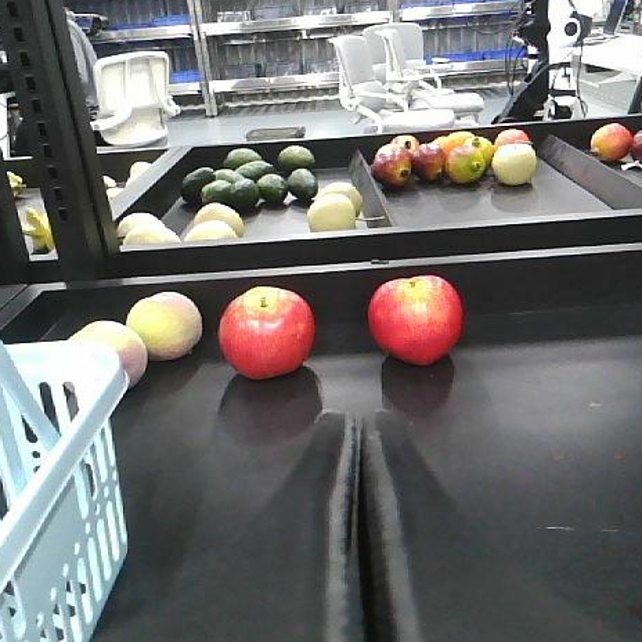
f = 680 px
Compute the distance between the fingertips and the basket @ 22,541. 9.8 inches away.
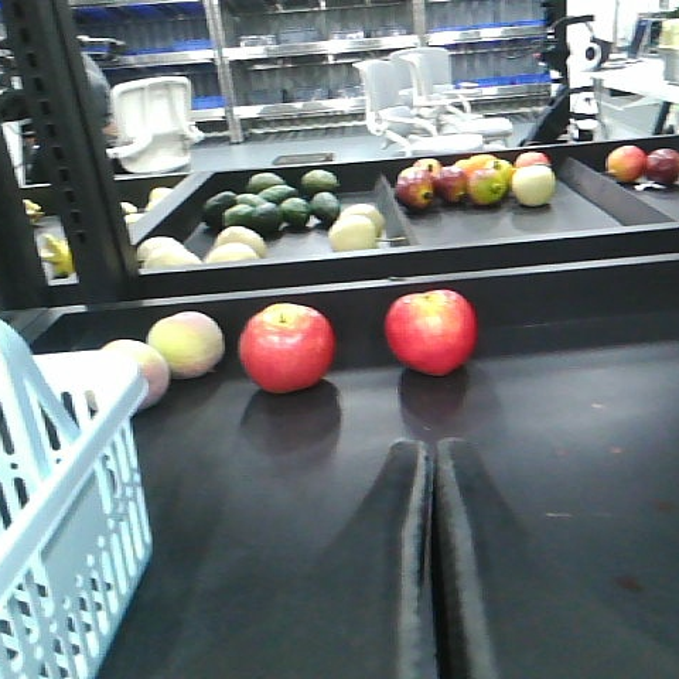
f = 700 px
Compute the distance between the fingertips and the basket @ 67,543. 13.4 inches away.
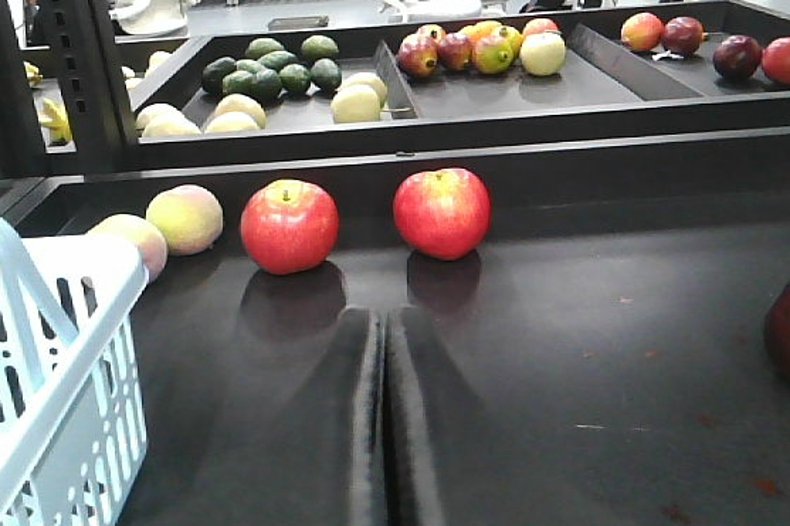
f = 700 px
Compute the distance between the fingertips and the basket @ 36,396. 10.2 inches away.
